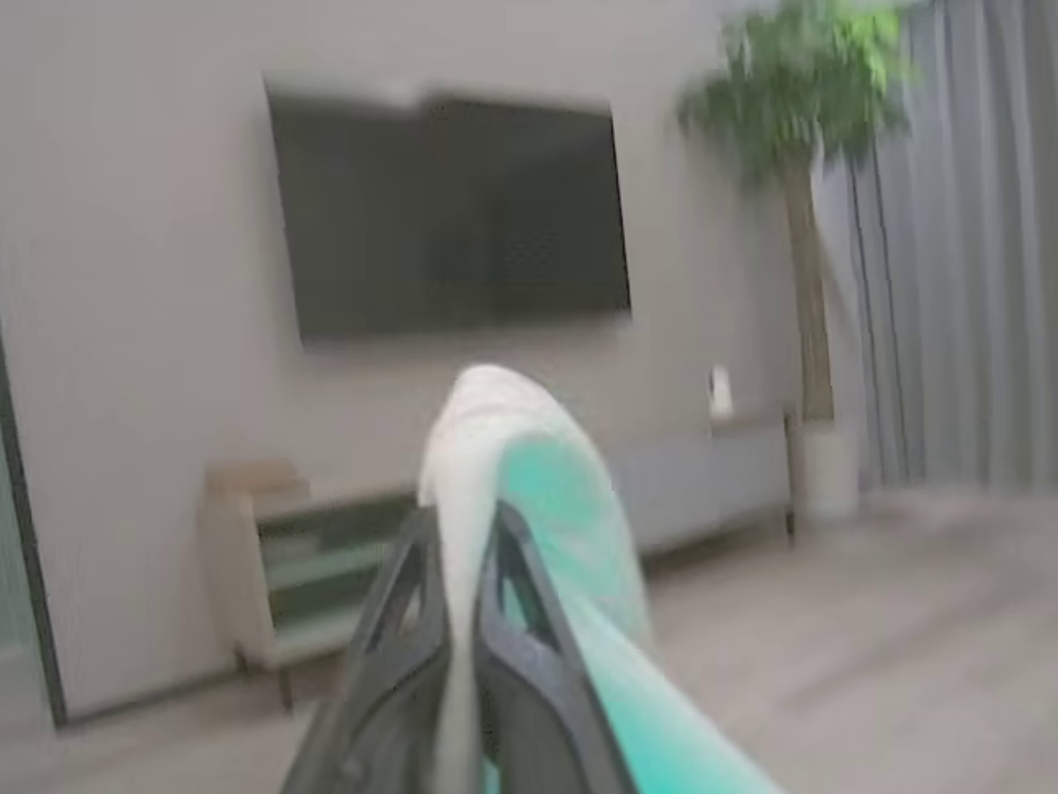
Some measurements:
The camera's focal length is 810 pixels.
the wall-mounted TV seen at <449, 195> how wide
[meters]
0.69
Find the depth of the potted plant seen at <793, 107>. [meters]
2.84
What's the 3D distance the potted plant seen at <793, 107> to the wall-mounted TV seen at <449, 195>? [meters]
1.37
